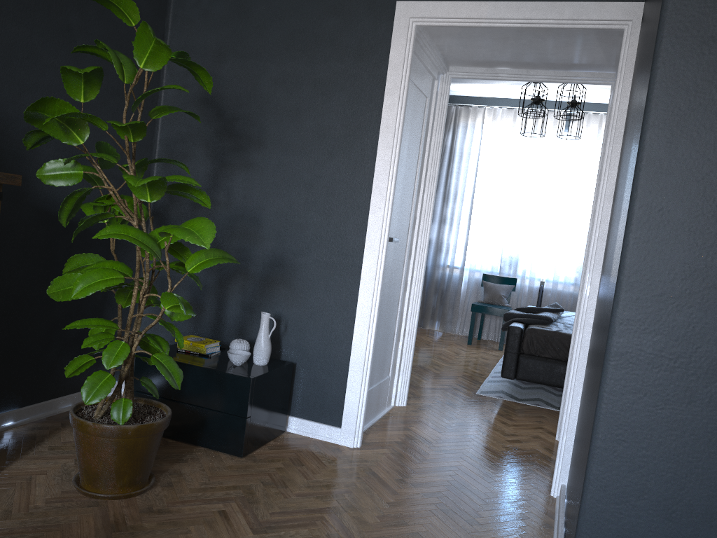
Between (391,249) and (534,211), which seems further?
(534,211)

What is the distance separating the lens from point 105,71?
316 centimetres

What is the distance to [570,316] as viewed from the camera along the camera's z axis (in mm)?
5344

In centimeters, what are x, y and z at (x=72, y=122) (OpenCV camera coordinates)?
(-106, -58, 229)

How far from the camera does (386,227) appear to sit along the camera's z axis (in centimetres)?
317

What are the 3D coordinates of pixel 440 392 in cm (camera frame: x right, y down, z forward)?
(62, 85, 465)

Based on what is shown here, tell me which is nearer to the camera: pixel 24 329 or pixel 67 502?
pixel 67 502

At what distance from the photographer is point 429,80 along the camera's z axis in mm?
3796

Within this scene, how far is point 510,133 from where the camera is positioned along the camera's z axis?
7.37 meters

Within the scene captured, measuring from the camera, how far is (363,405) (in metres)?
3.24

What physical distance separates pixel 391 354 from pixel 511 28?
6.56 feet

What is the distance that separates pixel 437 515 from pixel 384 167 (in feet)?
5.43

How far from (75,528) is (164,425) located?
1.52 ft

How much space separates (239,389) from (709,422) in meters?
1.92

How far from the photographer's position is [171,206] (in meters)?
3.60

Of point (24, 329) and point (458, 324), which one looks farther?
point (458, 324)

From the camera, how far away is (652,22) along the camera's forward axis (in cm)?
201

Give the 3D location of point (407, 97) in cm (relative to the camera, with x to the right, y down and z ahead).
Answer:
(27, -101, 345)

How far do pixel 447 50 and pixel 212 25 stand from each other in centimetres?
135

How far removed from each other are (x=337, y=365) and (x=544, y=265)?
5073mm

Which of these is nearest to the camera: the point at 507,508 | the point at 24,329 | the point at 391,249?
the point at 507,508

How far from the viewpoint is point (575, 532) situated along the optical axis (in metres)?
1.86

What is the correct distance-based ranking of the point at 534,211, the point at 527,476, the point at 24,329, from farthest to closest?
the point at 534,211
the point at 527,476
the point at 24,329
